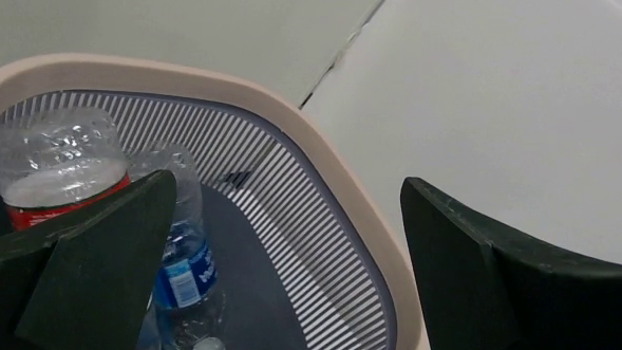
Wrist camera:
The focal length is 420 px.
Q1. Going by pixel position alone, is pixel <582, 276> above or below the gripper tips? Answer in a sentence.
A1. In the 2D image, pixel <582, 276> is below the gripper tips.

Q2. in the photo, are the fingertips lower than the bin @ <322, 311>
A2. No.

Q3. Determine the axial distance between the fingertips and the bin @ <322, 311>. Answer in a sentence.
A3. The forward offset of the bin @ <322, 311> from the gripper's fingertips along the gripper's axis is 18 mm.

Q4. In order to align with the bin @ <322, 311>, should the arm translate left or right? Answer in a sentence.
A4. Aligning the TCP with the bin @ <322, 311> requires a shift to the right.

